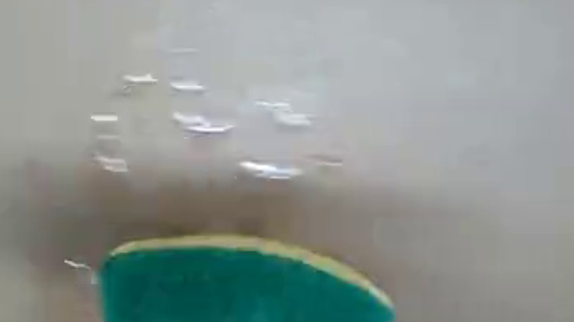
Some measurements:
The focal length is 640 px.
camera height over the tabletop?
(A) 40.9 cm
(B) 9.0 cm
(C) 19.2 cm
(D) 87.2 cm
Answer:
C
